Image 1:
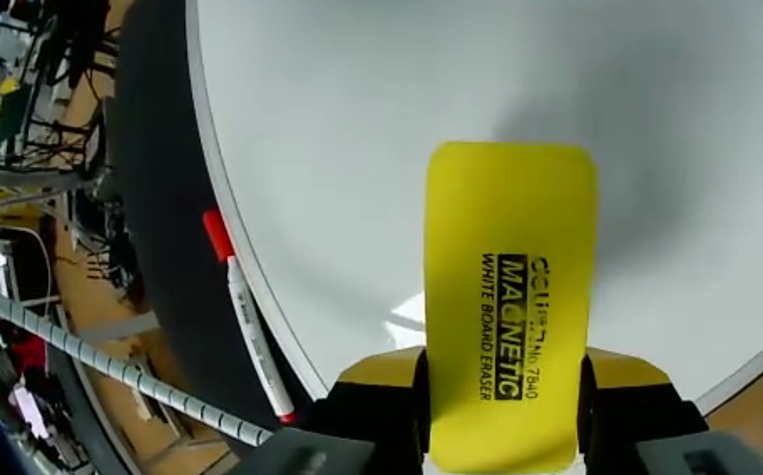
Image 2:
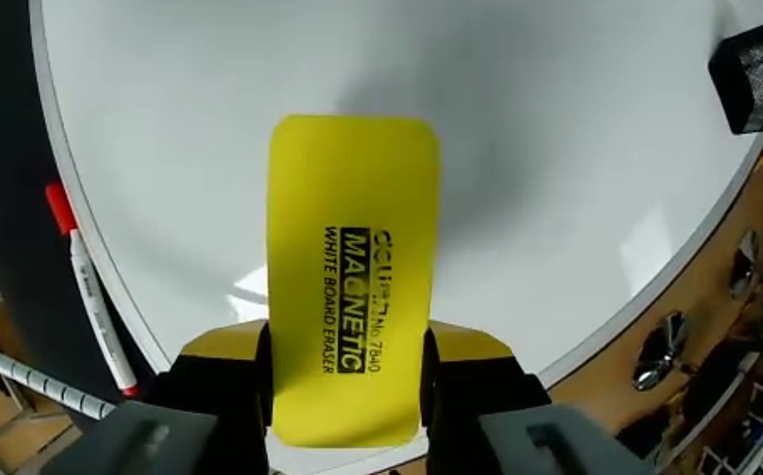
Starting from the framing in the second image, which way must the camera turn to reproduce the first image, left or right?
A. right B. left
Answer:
B.
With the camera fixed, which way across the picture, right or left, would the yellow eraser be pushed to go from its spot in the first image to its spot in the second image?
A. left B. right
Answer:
A.
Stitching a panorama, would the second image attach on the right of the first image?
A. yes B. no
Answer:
A.
